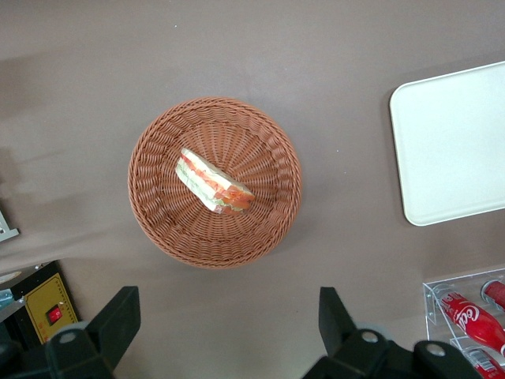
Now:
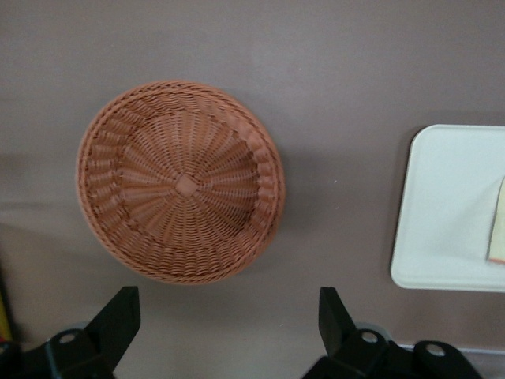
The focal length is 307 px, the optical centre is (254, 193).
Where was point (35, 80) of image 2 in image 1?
[80, 130]
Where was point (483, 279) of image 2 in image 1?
[485, 203]
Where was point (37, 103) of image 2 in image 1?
[84, 148]
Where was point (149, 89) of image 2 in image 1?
[174, 111]
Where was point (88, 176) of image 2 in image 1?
[139, 193]
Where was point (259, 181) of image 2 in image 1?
[276, 165]
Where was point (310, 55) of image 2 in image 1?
[291, 56]
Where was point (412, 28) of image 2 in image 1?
[363, 17]
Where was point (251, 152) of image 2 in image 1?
[264, 143]
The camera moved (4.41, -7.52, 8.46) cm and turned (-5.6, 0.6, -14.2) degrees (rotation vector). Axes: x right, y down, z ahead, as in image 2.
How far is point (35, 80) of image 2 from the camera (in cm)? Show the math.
Match in image 1: (80, 130)
Lens distortion: small
Corrected for the turn = (80, 130) rotated by (5.6, -0.6, 14.2) degrees = (95, 55)
Disparity in x = 95 - 35 = 60 px
Pixels from centre = 95 - 254 = -159 px
Depth = (focal length × move right - pixels from centre × move ahead) / disparity = (307 × 4.41 - (-159) × 8.46) / 60 = (1353.87 - (-1345.14)) / 60 = 2699.01 / 60 = 45.0 cm
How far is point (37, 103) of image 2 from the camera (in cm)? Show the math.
Match in image 1: (84, 148)
Lens distortion: small
Corrected for the turn = (84, 148) rotated by (5.6, -0.6, 14.2) degrees = (96, 74)
Disparity in x = 96 - 37 = 59 px
Pixels from centre = 96 - 254 = -158 px
Depth = (focal length × move right - pixels from centre × move ahead) / disparity = (307 × 4.41 - (-158) × 8.46) / 59 = (1353.87 - (-1336.68)) / 59 = 2690.55 / 59 = 45.6 cm
